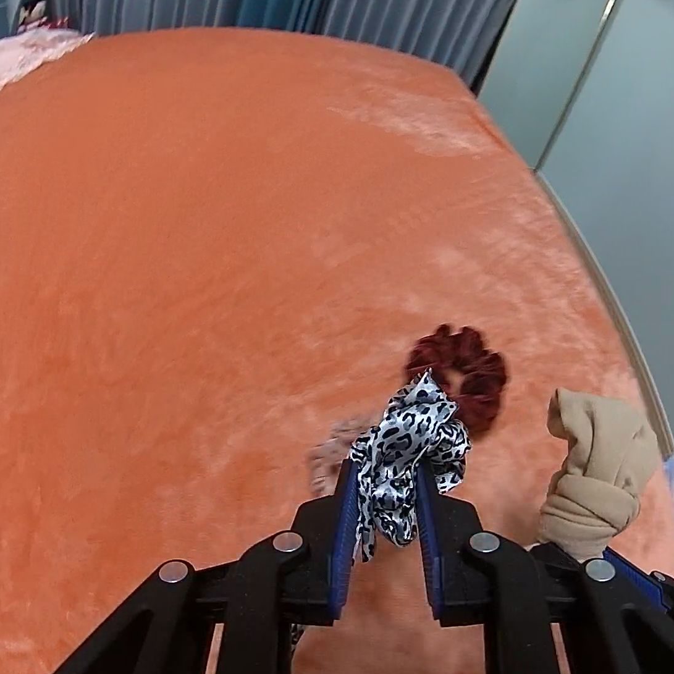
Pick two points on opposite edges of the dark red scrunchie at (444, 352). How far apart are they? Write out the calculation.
True size ≈ 7.2 cm
Opposite edges: (422, 338), (500, 404)
Size in pixels = √((500 - 422)² + (404 - 338)²) = 102 px
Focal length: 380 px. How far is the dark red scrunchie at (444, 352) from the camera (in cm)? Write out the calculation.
Depth = focal length × true size / size in pixels = 380 × 7.2 / 102 = 26.8 cm
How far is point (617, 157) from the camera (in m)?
1.222
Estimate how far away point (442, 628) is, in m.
0.181
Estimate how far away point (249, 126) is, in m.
0.409
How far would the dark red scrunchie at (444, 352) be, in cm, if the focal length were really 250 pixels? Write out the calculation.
Depth = focal length × true size / size in pixels = 250 × 7.2 / 102 = 17.6 cm
